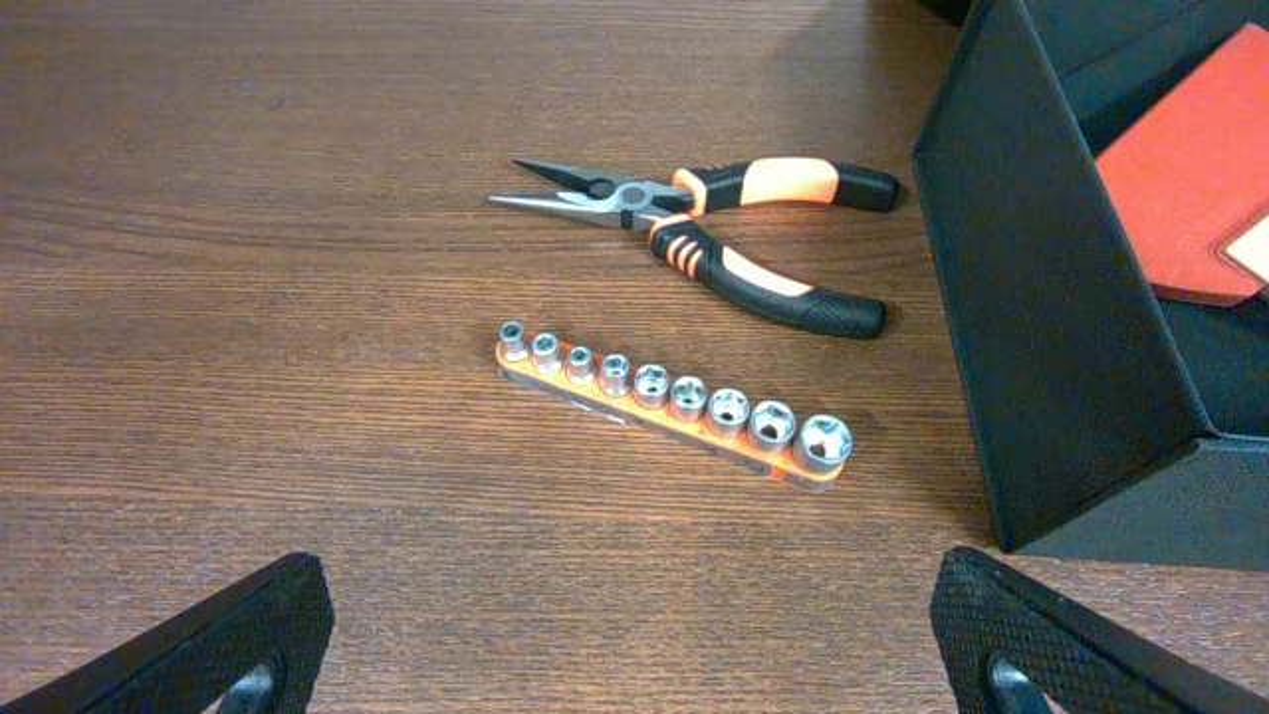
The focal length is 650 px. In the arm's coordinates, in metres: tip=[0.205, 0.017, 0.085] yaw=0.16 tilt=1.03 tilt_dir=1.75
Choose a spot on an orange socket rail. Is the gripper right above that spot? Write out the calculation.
Orange socket rail: at (619, 407)
Spot straight below the gripper: (638, 675)
Error right in the image: about -0.006 m
Error up in the image: about 0.079 m
Image right, in the arm's axes = (cos(yaw), sin(yaw)) = (cos(0.16), sin(0.16)) = (0.987, 0.159)
Image up, in the arm's axes = (-sin(yaw), cos(yaw)) = (-0.159, 0.987)
Move = error right * image right + error up * image up = -0.006 * (0.987, 0.159) + 0.079 * (-0.159, 0.987) = (-0.018, 0.077) m
Target = tip + move = (0.205, 0.017) + (-0.018, 0.077) = (0.187, 0.094) m
Length of the move = sqrt((-0.018)^2 + 0.077^2) = 0.079 m
Lined up (within 0.02 m)? 0.079 >= 0.02, so no
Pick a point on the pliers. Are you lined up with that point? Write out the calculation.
Pliers: at (609, 199)
Spot straight below the gripper: (638, 675)
Error right in the image: about -0.013 m
Error up in the image: about 0.173 m
Image right, in the arm's axes = (cos(yaw), sin(yaw)) = (cos(0.16), sin(0.16)) = (0.987, 0.159)
Image up, in the arm's axes = (-sin(yaw), cos(yaw)) = (-0.159, 0.987)
Move = error right * image right + error up * image up = -0.013 * (0.987, 0.159) + 0.173 * (-0.159, 0.987) = (-0.040, 0.169) m
Target = tip + move = (0.205, 0.017) + (-0.040, 0.169) = (0.165, 0.186) m
Length of the move = sqrt((-0.040)^2 + 0.169^2) = 0.174 m
Lined up (within 0.02 m)? 0.174 >= 0.02, so no
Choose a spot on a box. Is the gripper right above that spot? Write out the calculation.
Box: at (1117, 377)
Spot straight below the gripper: (638, 675)
Error right in the image: about 0.106 m
Error up in the image: about 0.051 m
Image right, in the arm's axes = (cos(yaw), sin(yaw)) = (cos(0.16), sin(0.16)) = (0.987, 0.159)
Image up, in the arm's axes = (-sin(yaw), cos(yaw)) = (-0.159, 0.987)
Move = error right * image right + error up * image up = 0.106 * (0.987, 0.159) + 0.051 * (-0.159, 0.987) = (0.097, 0.067) m
Target = tip + move = (0.205, 0.017) + (0.097, 0.067) = (0.302, 0.084) m
Length of the move = sqrt(0.097^2 + 0.067^2) = 0.118 m
Lined up (within 0.02 m)? 0.118 >= 0.02, so no
